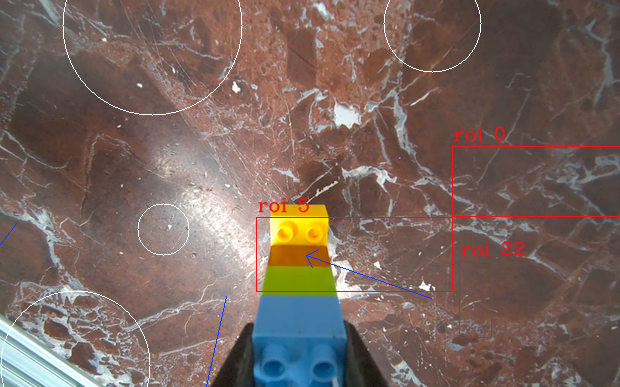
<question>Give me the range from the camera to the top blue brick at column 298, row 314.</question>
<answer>approximately 8.7 cm</answer>
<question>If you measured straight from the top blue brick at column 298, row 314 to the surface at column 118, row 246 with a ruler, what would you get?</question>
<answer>approximately 18.3 cm</answer>
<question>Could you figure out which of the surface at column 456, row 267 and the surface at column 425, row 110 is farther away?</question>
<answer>the surface at column 456, row 267</answer>
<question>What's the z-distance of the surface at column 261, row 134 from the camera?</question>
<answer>approximately 17.0 cm</answer>
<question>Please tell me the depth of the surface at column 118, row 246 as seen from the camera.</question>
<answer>approximately 18.6 cm</answer>
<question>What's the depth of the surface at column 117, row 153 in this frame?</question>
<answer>approximately 16.6 cm</answer>
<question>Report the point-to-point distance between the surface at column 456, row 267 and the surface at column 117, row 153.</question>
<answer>approximately 28.5 cm</answer>
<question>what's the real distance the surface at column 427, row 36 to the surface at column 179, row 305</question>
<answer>approximately 27.5 cm</answer>
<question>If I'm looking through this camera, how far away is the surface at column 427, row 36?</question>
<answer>approximately 16.0 cm</answer>
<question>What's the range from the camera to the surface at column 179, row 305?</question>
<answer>approximately 20.6 cm</answer>
